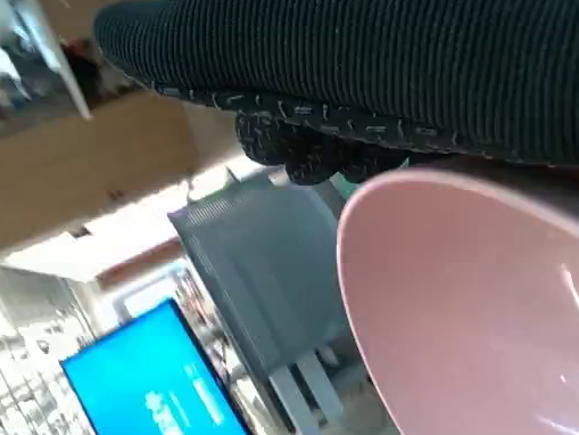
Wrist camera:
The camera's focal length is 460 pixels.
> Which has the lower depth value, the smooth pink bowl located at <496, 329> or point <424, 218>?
point <424, 218>
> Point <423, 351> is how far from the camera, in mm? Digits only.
132
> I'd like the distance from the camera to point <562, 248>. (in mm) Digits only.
104
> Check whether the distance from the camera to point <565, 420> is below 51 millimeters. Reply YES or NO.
NO.
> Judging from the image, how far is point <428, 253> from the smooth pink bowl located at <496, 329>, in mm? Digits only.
34
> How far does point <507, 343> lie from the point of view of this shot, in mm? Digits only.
124
